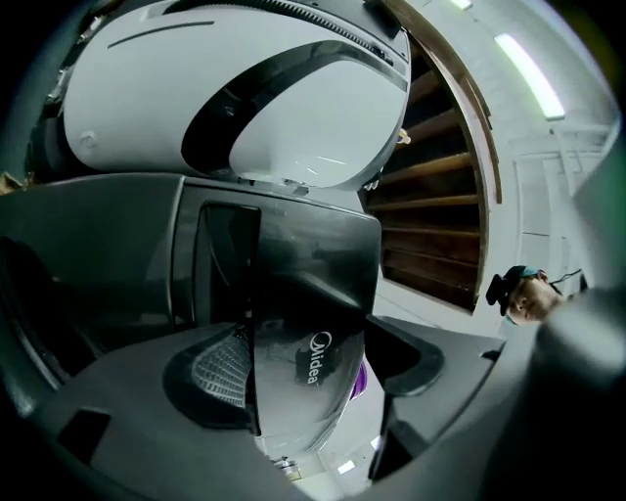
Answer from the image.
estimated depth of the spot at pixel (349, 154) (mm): 288
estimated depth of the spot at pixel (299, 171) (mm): 347
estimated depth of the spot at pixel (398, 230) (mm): 1445
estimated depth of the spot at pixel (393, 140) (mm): 282
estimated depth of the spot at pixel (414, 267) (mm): 1483
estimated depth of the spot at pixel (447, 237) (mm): 1048
